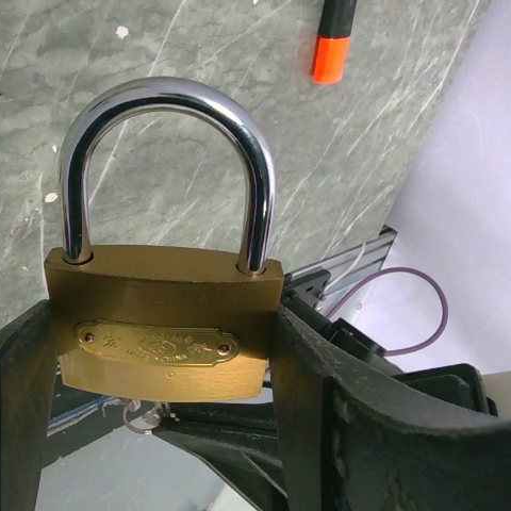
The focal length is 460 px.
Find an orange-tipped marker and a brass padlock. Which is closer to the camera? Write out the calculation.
Orange-tipped marker: at (333, 32), depth ≈ 32.6 cm
Brass padlock: at (164, 309), depth ≈ 12.7 cm
Comparison: 12.7 < 32.6
Closer to the camera: brass padlock
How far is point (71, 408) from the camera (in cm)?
37.2
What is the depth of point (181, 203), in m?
0.333
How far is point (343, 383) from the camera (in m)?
0.084
